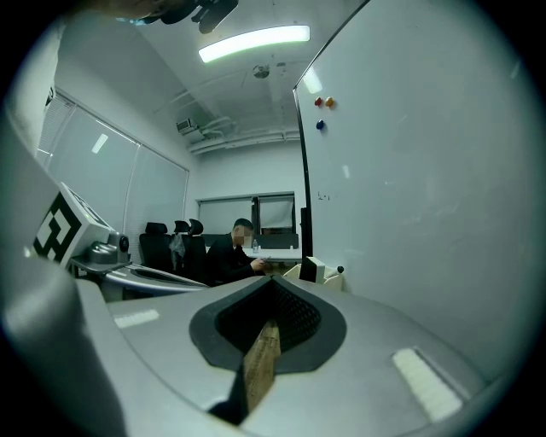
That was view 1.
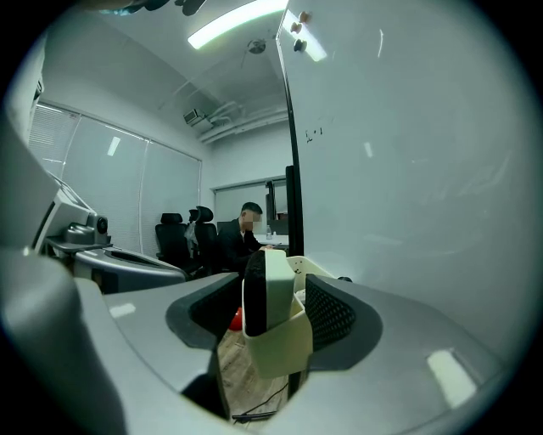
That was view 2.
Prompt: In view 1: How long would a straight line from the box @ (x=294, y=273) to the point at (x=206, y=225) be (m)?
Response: 2.76

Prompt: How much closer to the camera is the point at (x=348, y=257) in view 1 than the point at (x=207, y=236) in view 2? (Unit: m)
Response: 1.06

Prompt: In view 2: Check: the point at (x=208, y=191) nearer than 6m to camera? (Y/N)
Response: Y

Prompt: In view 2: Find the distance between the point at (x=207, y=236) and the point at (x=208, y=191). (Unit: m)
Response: 1.69

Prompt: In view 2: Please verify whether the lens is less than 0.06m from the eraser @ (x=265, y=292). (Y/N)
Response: N

